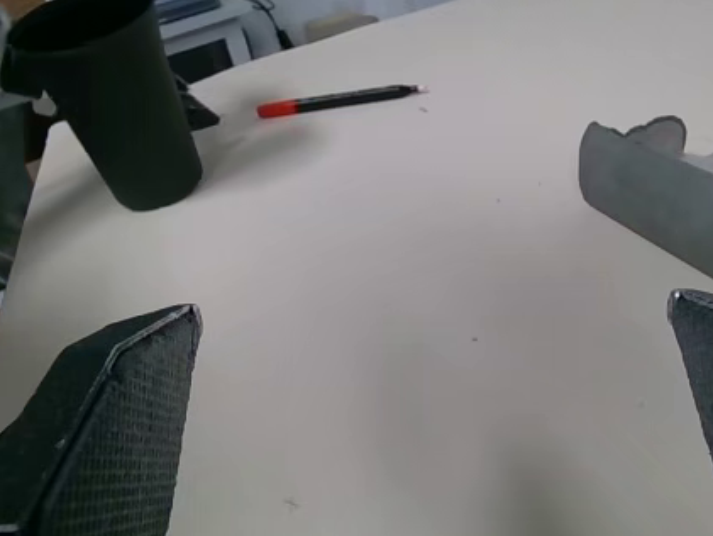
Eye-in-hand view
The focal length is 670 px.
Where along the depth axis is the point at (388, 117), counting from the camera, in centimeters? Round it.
49 cm

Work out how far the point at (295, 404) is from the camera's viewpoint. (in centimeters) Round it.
25 cm

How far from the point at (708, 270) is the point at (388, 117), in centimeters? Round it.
28 cm

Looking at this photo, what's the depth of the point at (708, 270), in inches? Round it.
10 in

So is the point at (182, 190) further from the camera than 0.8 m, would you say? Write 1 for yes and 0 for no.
0

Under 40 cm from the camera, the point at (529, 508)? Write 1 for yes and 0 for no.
1

